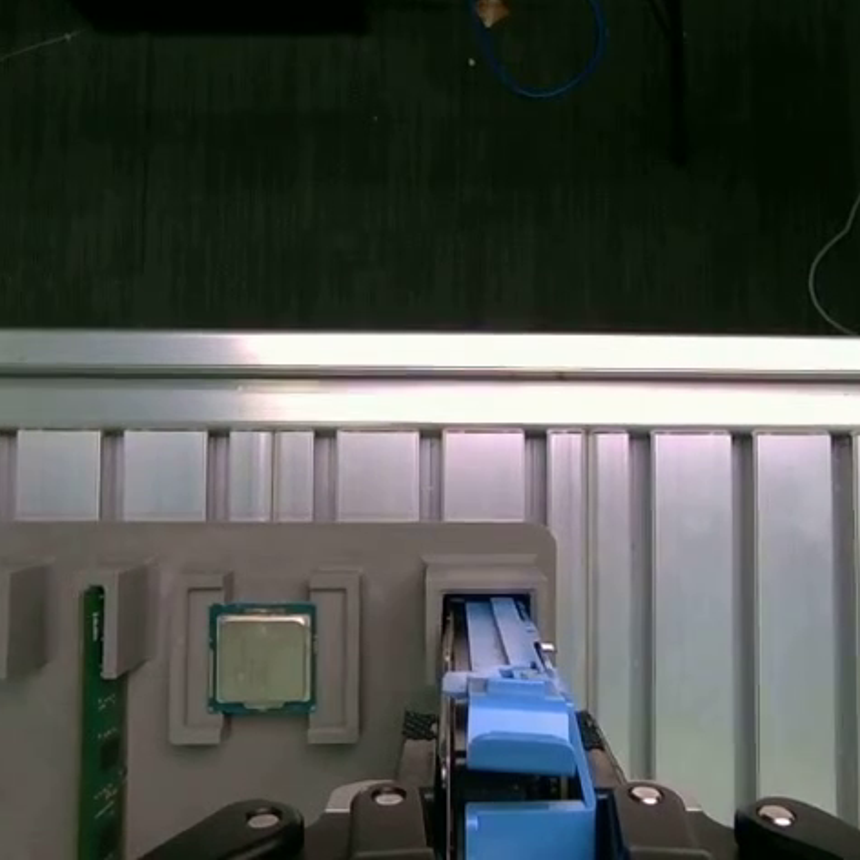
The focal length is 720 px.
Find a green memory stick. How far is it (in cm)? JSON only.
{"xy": [102, 716], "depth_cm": 24.0}
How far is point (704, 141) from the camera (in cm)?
111.6
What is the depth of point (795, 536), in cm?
27.4
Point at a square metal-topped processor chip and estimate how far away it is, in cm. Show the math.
Position in the image: (261, 658)
Endpoints: (262, 604), (262, 713)
Span in pixels = 713 − 604 = 109 px
Physical span ≈ 3.7 cm
Distance from the camera = focal length × physical span ÷ span in pixels = 720 × 3.7 ÷ 109 = 24.4 cm
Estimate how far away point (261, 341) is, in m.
0.269
